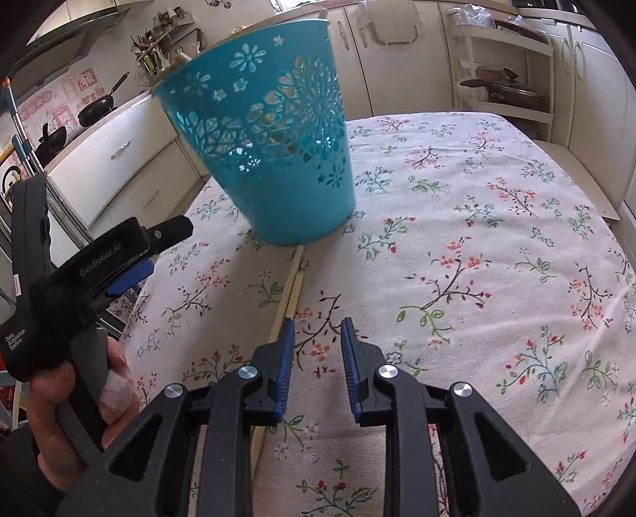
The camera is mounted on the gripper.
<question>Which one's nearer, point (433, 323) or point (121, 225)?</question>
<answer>Point (121, 225)</answer>
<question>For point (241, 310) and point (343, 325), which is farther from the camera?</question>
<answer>Point (241, 310)</answer>
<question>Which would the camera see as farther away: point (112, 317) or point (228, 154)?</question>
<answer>Point (112, 317)</answer>
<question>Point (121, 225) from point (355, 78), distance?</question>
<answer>41.2 inches</answer>
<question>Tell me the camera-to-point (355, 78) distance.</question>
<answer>30.6 inches</answer>
